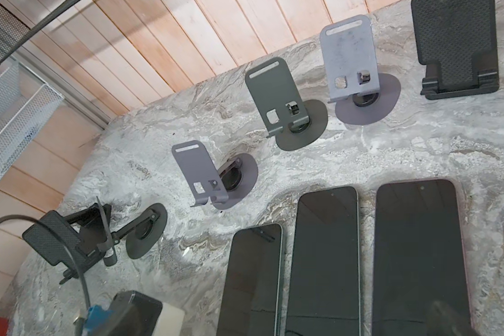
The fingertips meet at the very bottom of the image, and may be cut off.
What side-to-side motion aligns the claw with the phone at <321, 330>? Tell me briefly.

For the phone at <321, 330>: 3.2 centimeters right.

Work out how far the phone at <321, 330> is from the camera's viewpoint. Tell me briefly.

About 26.9 centimeters from the camera.

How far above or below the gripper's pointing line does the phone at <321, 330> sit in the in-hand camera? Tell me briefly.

Should be 16.7 centimeters down.

